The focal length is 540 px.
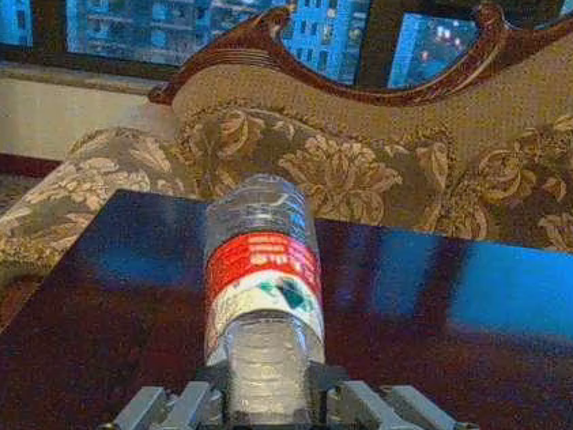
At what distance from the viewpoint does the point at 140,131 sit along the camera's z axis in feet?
4.113

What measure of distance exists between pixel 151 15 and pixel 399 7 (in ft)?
3.221

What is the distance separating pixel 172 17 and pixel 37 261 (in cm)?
174.4

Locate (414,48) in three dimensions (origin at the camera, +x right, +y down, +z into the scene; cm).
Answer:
(50.7, -66.7, 225.7)

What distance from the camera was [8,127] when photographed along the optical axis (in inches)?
90.02

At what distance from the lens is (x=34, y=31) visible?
2.192 metres

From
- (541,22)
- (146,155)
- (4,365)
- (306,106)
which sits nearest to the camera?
(4,365)

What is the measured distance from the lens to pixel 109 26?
2.207 metres

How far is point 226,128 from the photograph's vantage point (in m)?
1.297

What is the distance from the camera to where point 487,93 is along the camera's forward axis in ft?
4.999

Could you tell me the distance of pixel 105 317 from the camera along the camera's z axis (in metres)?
0.326

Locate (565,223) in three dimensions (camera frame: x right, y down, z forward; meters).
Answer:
(0.656, 0.024, 1.325)

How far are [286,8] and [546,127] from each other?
724 millimetres

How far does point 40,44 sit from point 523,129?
6.148 ft

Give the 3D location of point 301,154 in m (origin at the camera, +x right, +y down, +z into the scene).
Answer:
(0.033, -0.146, 1.330)

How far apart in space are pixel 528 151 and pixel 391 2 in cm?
108.2

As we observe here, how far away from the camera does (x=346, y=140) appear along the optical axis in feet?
4.568

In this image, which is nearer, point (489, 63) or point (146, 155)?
point (146, 155)

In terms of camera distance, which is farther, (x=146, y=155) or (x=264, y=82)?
(x=264, y=82)

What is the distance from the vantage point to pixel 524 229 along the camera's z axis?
4.365 ft

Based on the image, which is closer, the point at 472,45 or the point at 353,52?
the point at 472,45

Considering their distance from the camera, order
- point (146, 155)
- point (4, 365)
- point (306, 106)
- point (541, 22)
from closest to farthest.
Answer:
1. point (4, 365)
2. point (146, 155)
3. point (306, 106)
4. point (541, 22)

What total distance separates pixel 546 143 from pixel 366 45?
42.49 inches
